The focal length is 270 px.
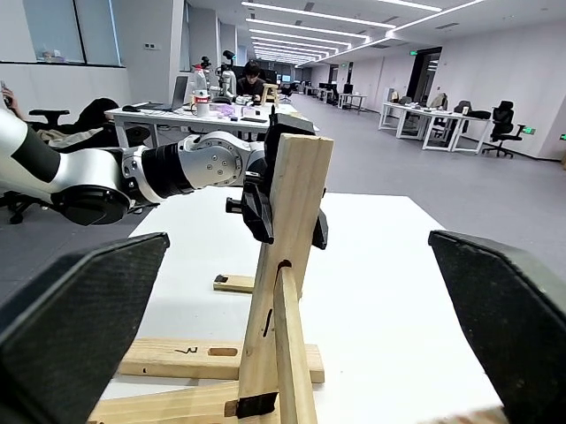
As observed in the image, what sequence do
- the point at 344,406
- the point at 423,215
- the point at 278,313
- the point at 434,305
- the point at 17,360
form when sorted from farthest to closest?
1. the point at 423,215
2. the point at 434,305
3. the point at 344,406
4. the point at 278,313
5. the point at 17,360

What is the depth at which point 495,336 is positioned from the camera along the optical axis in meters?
0.065

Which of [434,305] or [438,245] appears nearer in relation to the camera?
[438,245]

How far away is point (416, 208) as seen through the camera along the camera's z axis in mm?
786

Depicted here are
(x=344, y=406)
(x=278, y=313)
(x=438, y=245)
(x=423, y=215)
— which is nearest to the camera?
(x=438, y=245)

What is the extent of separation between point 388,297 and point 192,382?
30.4 centimetres

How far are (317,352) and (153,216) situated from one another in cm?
49.2

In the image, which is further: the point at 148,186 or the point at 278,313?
the point at 148,186

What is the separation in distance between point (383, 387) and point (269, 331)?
0.580 ft

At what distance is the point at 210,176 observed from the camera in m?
0.313

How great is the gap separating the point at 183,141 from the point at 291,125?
0.512 feet

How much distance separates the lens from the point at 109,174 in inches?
11.45

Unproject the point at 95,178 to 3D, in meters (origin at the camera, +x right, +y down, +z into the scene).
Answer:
(-0.207, -0.048, 0.279)

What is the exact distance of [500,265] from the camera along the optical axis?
0.208 ft

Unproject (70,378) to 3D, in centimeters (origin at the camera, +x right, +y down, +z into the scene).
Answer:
(-4.7, 3.2, 5.5)

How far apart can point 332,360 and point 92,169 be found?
0.344 metres

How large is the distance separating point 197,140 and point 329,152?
0.636 feet

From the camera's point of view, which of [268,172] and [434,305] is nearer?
[268,172]

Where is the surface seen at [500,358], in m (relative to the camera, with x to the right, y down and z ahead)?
(0.049, 0.032, 0.063)

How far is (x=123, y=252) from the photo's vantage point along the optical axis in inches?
2.86

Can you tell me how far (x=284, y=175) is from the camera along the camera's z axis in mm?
180

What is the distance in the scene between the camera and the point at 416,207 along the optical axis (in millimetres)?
786

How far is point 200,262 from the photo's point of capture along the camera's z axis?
0.473 meters
